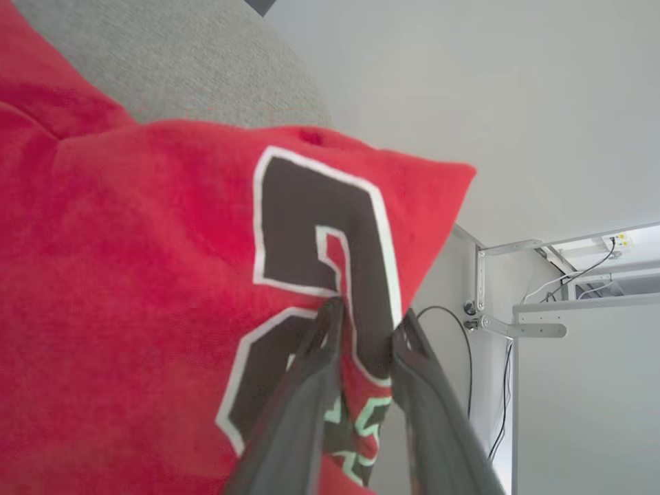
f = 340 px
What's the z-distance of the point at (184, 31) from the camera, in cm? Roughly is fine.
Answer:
22 cm.
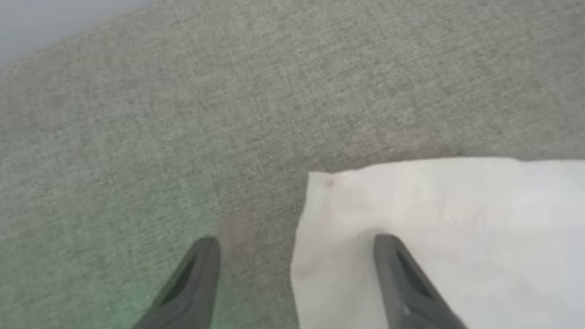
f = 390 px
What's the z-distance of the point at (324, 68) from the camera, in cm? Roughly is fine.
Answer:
13 cm.
